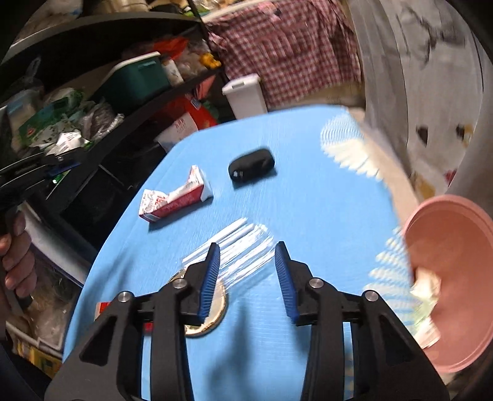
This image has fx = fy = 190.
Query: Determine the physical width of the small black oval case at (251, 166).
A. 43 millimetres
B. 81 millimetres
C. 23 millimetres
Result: A
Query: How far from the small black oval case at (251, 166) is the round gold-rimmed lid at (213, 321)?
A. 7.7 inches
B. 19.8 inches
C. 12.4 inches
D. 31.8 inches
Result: A
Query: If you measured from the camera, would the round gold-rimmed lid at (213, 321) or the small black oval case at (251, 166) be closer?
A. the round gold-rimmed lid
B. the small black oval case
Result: A
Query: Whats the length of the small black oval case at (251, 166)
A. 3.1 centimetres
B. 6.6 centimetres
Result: B
